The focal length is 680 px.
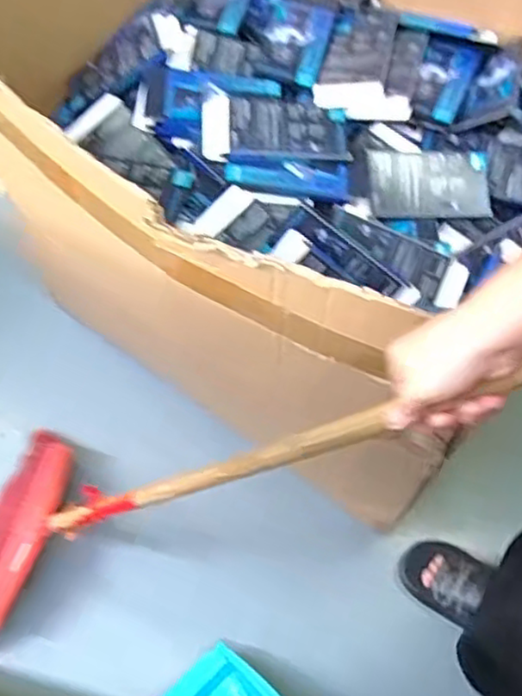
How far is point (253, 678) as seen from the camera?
94.9 centimetres

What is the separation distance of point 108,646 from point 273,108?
0.863 metres

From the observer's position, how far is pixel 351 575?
3.767ft

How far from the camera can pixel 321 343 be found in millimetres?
672

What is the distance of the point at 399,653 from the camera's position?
108.7 cm

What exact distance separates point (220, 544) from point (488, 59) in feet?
2.953

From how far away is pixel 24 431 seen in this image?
1.202m

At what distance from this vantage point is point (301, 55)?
1.029 meters

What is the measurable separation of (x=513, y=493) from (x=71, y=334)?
816 mm

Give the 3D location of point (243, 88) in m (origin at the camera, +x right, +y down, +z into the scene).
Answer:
(-0.026, -0.382, 0.989)

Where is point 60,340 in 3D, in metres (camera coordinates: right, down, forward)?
(-0.374, -0.014, 1.252)

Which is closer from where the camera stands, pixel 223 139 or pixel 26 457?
pixel 223 139

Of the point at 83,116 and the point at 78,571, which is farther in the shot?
the point at 78,571

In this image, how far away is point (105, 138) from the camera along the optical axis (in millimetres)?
974

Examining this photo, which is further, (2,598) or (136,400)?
(136,400)

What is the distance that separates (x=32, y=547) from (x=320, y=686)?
486 millimetres

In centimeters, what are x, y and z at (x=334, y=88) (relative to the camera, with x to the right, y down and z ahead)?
(10.8, -38.3, 99.6)

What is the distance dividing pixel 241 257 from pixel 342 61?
583 mm

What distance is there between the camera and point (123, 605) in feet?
3.648

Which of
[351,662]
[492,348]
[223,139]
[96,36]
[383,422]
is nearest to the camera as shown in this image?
[492,348]

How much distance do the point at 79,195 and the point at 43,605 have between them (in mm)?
702

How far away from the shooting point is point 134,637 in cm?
109.4

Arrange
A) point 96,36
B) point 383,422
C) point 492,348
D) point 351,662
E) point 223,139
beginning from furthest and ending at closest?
point 96,36 > point 351,662 > point 223,139 > point 383,422 > point 492,348
